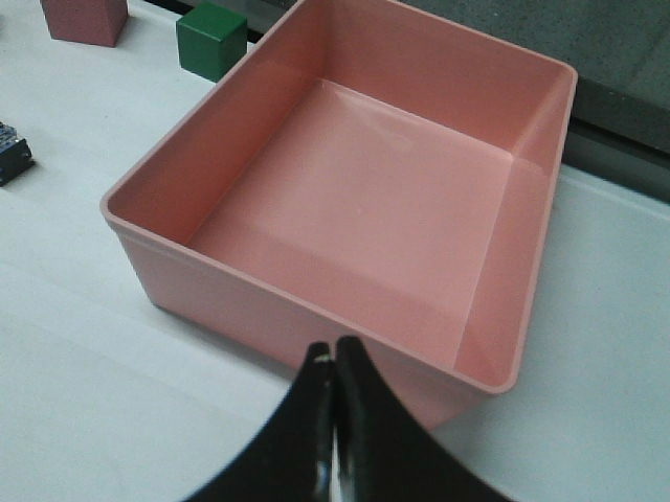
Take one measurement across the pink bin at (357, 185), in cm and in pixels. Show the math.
True size ≈ 23.6 cm
Edge pixels: (193, 111), (538, 264)
Size in pixels = √((538 - 193)² + (264 - 111)²) = 377 px
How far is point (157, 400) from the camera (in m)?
0.322
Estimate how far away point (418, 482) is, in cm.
6.3
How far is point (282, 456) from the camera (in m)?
0.071
